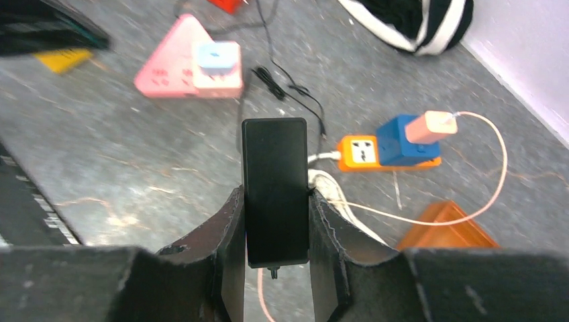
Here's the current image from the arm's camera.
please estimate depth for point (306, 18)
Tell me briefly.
Point (306, 18) has a depth from the camera of 51.3 cm.
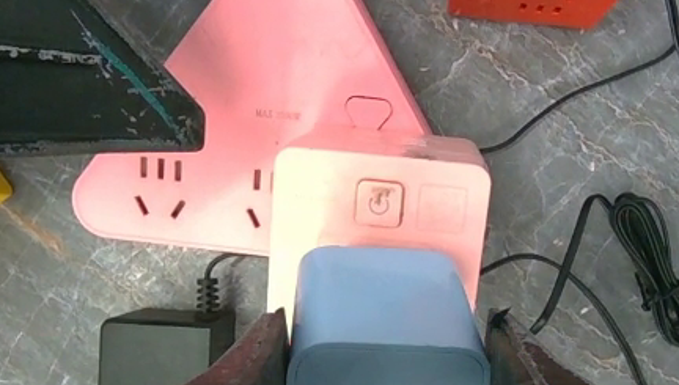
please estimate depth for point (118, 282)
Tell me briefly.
Point (118, 282) has a depth from the camera of 28.9 cm.
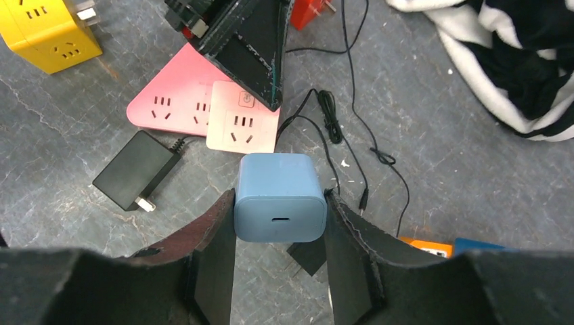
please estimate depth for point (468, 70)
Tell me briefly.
Point (468, 70) has a depth from the camera of 38.6 cm.
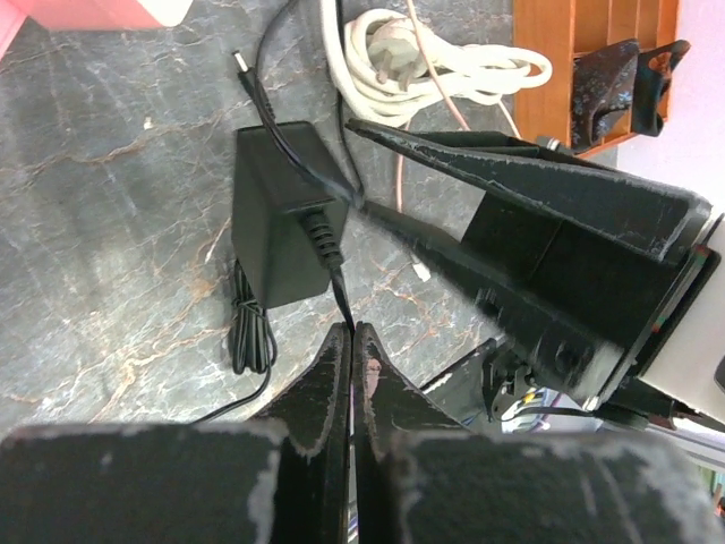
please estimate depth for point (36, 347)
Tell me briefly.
Point (36, 347) has a depth from the camera of 18.7 cm.
